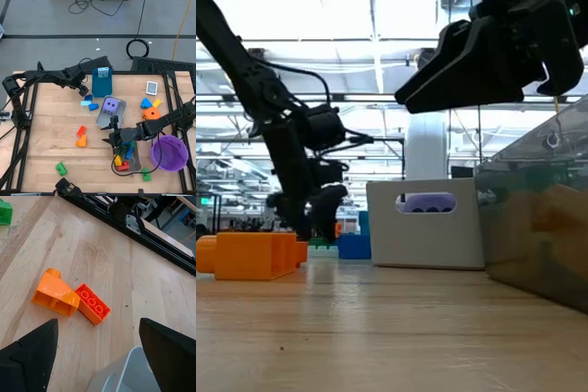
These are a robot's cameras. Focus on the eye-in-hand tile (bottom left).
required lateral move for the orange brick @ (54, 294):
left
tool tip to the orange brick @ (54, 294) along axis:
0.129 metres
